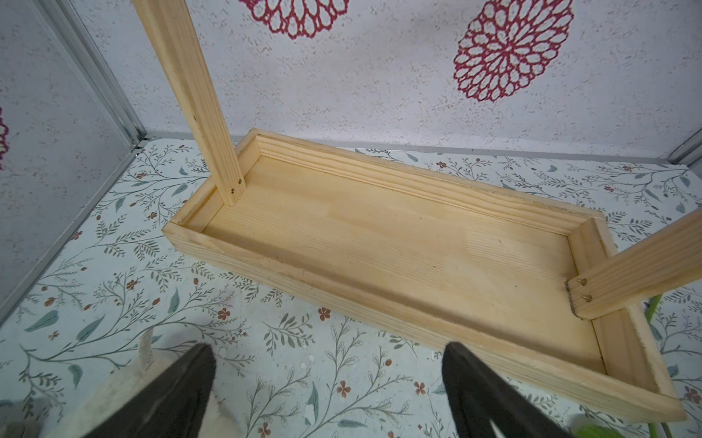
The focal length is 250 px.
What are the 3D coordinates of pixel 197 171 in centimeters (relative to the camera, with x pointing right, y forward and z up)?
(-25.2, 45.5, 7.9)

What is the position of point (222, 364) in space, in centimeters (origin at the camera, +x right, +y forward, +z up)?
(-12.5, 27.5, -15.5)

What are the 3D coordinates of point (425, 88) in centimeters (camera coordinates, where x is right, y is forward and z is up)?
(17.0, 45.5, 22.5)

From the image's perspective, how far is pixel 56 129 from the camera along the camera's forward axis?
41.0cm

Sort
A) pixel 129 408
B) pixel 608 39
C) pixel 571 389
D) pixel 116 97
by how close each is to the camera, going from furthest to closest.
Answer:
pixel 116 97
pixel 608 39
pixel 571 389
pixel 129 408

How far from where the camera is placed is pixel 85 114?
0.46 m

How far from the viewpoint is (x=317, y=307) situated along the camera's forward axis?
31.5 cm

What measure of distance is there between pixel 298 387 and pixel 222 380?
8.3 centimetres

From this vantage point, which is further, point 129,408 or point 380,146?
point 380,146

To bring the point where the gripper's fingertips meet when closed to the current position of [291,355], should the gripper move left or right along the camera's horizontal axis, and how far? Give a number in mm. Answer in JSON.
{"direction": "left", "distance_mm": 48}

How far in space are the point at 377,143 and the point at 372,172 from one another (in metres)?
0.15

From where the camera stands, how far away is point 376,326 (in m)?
0.30

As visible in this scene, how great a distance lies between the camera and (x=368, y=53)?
0.42 metres

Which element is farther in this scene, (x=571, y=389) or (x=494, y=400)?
(x=571, y=389)

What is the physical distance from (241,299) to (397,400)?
0.701 ft

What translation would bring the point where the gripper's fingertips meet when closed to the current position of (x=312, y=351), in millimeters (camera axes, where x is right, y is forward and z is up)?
(-25, 190, -96)

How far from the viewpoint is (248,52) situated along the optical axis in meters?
0.43

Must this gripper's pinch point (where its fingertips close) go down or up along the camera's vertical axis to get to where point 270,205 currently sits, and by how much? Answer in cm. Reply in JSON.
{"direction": "up", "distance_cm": 6.9}

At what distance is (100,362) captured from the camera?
0.27 meters

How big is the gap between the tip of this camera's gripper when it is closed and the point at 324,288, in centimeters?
18.5

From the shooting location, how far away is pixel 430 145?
0.54m

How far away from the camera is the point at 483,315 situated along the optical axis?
30.7cm

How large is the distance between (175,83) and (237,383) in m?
0.30

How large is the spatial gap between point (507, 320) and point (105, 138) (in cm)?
75.5

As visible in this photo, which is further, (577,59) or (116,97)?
(116,97)

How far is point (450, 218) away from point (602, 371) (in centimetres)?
23.2

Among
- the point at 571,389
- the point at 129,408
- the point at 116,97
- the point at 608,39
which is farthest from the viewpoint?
the point at 116,97
